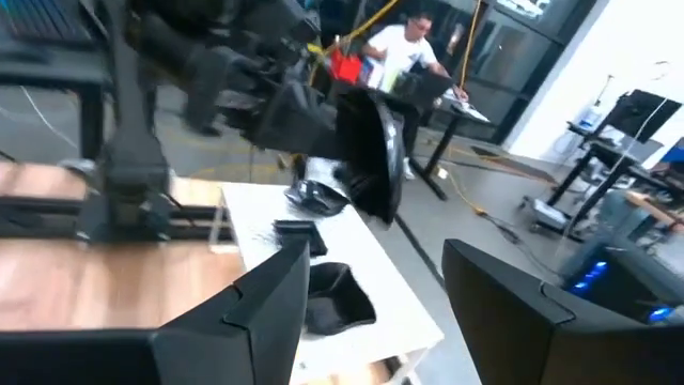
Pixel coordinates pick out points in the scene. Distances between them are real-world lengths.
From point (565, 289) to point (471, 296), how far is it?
3009mm

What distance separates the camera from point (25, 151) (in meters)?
1.79

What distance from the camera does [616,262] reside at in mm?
2265

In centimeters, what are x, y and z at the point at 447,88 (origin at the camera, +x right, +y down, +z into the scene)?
(78.0, -81.9, 273.3)

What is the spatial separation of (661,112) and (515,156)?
97.58 inches

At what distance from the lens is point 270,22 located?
0.27 m

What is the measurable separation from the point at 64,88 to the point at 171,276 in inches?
23.06

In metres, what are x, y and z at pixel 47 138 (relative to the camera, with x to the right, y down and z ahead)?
(-1.694, -0.300, 1.926)

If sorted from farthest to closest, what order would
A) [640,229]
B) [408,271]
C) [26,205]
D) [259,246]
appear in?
[640,229] → [408,271] → [26,205] → [259,246]

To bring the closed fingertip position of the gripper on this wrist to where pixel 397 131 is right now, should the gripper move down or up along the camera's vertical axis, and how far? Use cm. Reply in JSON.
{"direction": "up", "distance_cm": 5.8}

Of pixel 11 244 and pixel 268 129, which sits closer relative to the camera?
pixel 268 129

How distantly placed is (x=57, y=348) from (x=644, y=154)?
3.65m

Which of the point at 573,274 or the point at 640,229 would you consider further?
the point at 640,229

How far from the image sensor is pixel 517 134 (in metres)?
4.88

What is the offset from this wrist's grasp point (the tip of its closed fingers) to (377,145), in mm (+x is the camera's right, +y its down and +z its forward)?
(9, -49, 118)

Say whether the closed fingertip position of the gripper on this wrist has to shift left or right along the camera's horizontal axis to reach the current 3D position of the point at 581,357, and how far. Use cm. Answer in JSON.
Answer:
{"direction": "right", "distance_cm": 2.5}

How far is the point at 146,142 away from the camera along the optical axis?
49.6 centimetres

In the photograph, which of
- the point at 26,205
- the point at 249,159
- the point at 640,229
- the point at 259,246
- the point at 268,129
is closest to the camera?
the point at 268,129

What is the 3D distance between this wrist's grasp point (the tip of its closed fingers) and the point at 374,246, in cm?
44.5

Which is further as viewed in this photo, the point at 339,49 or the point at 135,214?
the point at 339,49

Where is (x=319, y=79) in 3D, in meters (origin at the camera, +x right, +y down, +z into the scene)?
(-0.208, -0.789, 2.435)

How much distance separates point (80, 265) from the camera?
0.49m

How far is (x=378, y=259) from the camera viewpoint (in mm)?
527

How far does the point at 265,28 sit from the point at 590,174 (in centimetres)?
423.8

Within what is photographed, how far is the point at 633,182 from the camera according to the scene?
2.77 m

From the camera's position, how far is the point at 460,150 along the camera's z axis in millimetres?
4527

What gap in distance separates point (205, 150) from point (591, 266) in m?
2.81
